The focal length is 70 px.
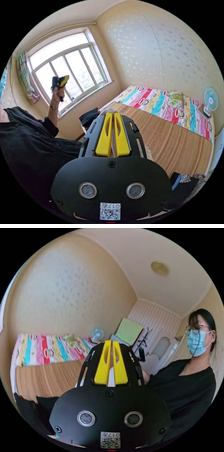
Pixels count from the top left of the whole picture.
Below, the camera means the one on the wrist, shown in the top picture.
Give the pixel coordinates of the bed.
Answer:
(163,140)

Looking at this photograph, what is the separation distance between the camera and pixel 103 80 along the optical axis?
2145mm

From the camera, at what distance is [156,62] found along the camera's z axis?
0.962 metres

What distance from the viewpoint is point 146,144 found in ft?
2.247
